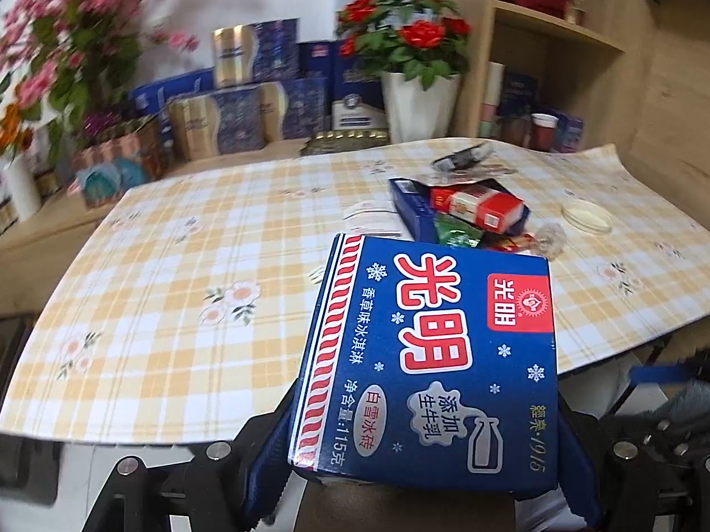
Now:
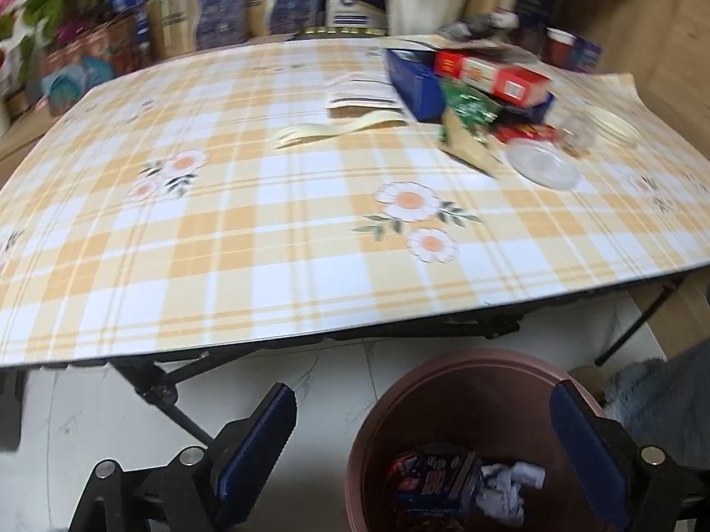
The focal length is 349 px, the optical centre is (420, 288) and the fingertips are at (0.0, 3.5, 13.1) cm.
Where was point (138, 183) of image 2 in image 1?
[206, 307]
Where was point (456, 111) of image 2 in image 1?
[447, 244]
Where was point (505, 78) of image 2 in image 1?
[484, 211]
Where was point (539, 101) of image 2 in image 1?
[515, 220]
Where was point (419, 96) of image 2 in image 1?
[418, 232]
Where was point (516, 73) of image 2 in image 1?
[492, 205]
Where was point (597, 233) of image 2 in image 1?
[561, 330]
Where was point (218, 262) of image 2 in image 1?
[288, 378]
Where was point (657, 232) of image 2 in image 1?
[617, 316]
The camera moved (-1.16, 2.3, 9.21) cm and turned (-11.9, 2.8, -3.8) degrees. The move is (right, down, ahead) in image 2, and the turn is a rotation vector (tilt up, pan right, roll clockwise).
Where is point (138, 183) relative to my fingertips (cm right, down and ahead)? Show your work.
Same point in image 1: (206, 307)
Lens distortion: too large to triangulate
Depth ≈ 18.4 cm
Right of the camera ≈ -20.7 cm
Down from the camera ≈ -7.7 cm
Offset = (right, down, depth) - fingertips = (-20.7, -7.7, 18.4) - (0.0, 3.5, 13.1) = (-20.7, -11.2, 5.3) cm
Between the fingers? no
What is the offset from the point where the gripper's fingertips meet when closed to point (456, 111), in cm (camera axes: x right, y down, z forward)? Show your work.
Same point in image 1: (447, 244)
Lens distortion: too large to triangulate
Depth ≈ 24.6 cm
Right of the camera ≈ 2.8 cm
Down from the camera ≈ -13.8 cm
Offset = (right, down, depth) - fingertips = (2.8, -13.8, 24.6) - (0.0, 3.5, 13.1) = (2.8, -17.3, 11.5) cm
Between the fingers? no
